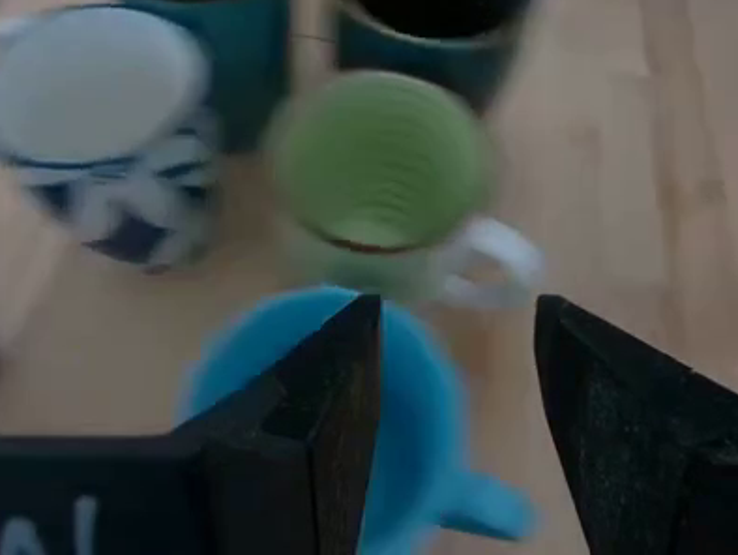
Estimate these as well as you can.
Sideways, where's the blue mug at <429, 495> compared to the fingertips?
left: 0.6 cm
fingertips to the blue mug at <429, 495>, forward component along the gripper's axis only?
4.1 cm
Along the line the hand is pointing, how far ahead of the fingertips does the green mug at <379, 145> lie?
16.8 cm
In the approach direction, what's the distance between the fingertips and the handle at <491, 239>?
12.4 cm
